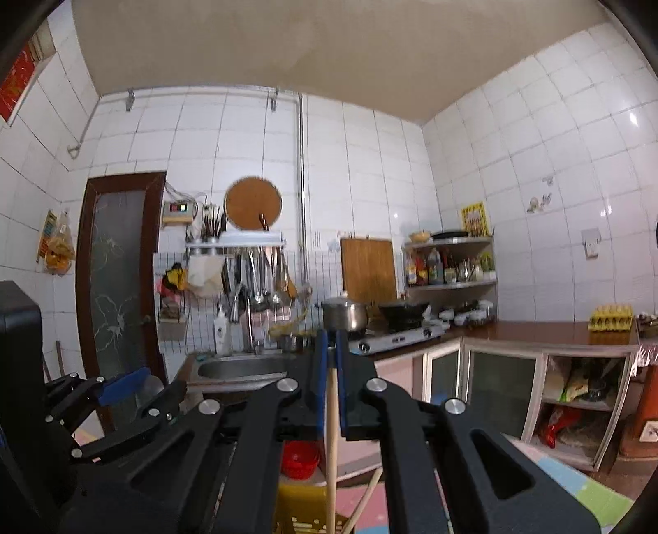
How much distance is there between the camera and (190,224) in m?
1.348

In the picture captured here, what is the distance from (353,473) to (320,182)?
1845 millimetres

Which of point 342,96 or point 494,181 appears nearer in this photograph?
point 494,181

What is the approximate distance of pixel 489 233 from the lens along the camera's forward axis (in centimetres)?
172.9

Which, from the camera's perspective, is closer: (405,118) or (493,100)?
(493,100)

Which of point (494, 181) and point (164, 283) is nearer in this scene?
point (164, 283)

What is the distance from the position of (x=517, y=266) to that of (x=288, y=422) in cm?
200.2

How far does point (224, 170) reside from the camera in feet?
4.847

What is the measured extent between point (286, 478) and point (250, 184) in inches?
67.86

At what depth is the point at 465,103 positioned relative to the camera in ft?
5.627

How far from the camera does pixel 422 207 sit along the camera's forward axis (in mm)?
2142

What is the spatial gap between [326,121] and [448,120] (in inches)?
47.51

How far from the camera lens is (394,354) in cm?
118.4

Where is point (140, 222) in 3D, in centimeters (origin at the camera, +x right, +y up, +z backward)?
(-119.1, 30.1, -124.6)

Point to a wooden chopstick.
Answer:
(331, 452)

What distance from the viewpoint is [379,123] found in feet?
6.781

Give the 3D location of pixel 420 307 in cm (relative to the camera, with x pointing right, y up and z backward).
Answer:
(53.8, -22.0, -141.9)

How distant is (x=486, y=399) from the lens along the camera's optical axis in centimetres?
115.6

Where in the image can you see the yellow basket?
[300,509]
